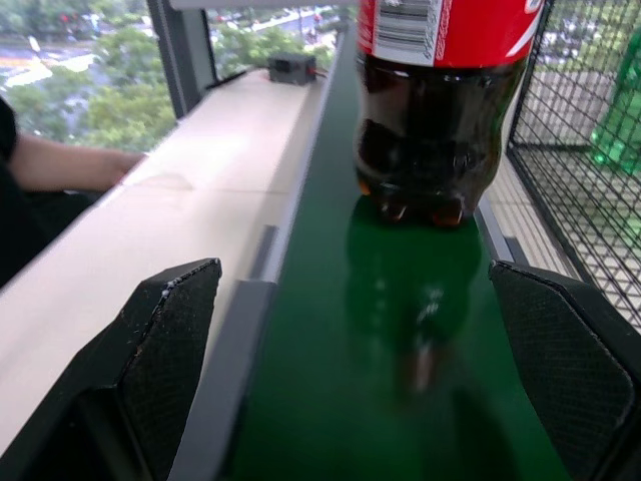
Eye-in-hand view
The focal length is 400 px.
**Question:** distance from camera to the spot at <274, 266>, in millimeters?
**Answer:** 159 millimeters.

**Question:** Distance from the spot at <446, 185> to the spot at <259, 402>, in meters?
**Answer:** 0.11 meters.

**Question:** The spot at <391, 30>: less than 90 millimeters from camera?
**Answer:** No.

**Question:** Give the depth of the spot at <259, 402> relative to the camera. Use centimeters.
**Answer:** 11 centimeters.

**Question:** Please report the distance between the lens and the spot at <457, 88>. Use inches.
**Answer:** 6 inches.

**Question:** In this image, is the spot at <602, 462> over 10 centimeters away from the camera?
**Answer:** No.

